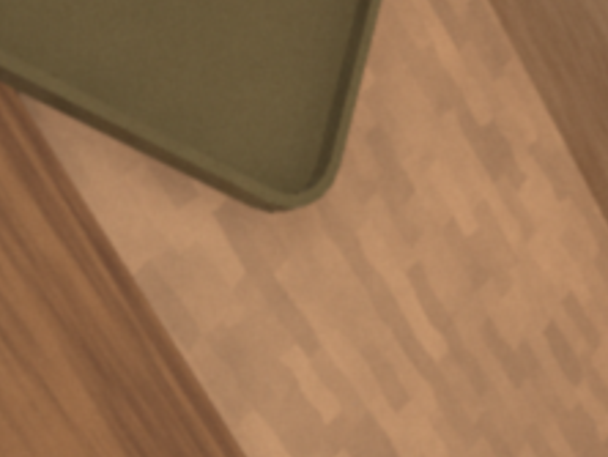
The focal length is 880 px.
The depth of the point at (x=595, y=214) is 58.3 centimetres.
From the viewpoint of this photo, the point at (x=108, y=140) is 38.1 centimetres away.
The depth of the point at (x=395, y=351) is 46.6 centimetres.
The segment joining the point at (x=395, y=351) and the point at (x=469, y=420) has a length of 6.5 centimetres.
